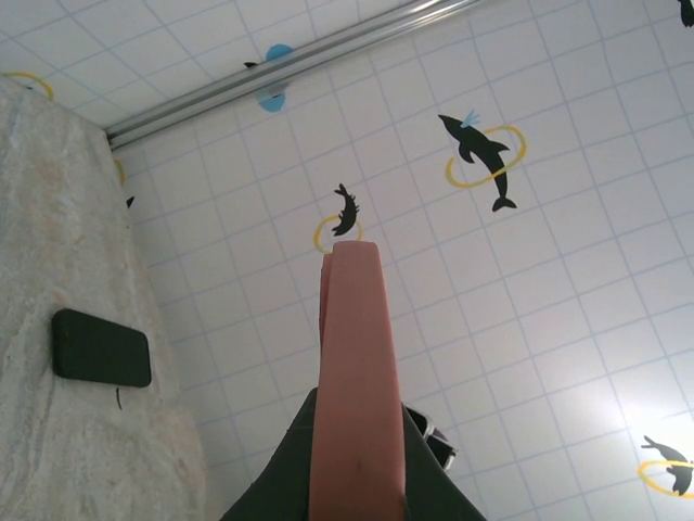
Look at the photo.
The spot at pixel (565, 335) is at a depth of 662 millimetres.
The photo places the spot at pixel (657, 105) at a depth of 660 millimetres.
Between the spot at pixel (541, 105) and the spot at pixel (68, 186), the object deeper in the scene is the spot at pixel (541, 105).
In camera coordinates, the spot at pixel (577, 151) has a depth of 669 millimetres.
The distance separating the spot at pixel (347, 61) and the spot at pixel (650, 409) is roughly 732 millimetres.
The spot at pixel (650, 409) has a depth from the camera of 646 millimetres.
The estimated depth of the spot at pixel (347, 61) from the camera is 707 millimetres.
